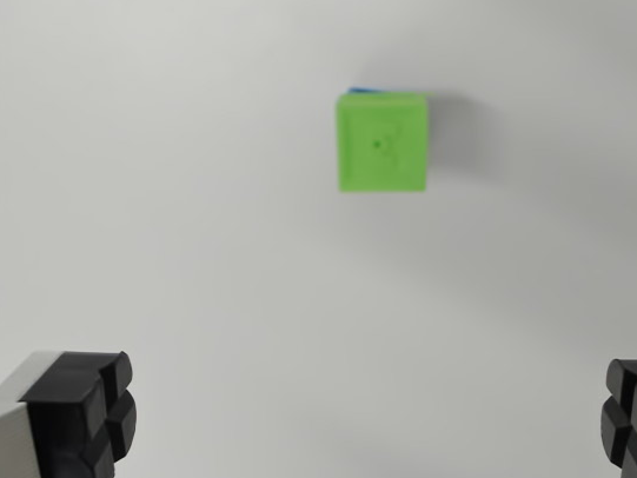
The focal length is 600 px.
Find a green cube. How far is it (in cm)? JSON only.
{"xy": [380, 125], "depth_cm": 35.8}
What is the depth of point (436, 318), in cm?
50.6
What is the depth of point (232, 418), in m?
0.535
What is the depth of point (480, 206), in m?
0.479
